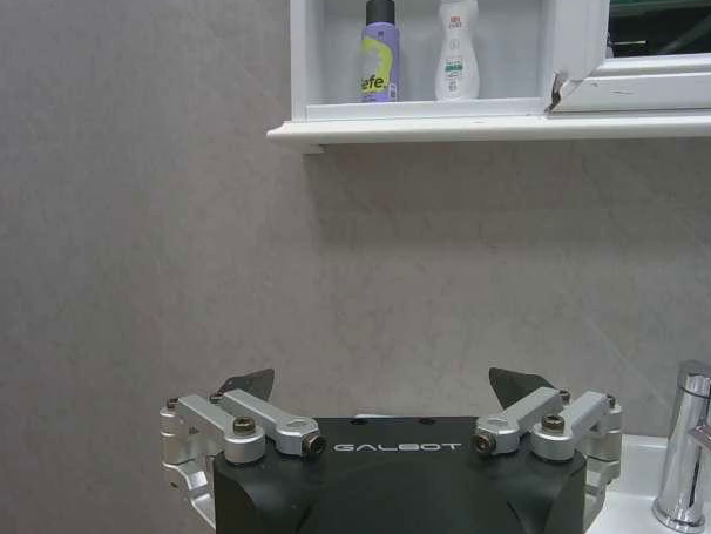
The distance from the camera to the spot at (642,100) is 435 millimeters.
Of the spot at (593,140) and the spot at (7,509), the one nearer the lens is the spot at (593,140).
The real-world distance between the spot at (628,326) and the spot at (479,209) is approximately 238 millimeters.
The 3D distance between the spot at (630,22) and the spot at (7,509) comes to 1180 millimeters.
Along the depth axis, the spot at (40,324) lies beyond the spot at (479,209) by 155 millimeters.
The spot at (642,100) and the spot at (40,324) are 882 millimeters apart.
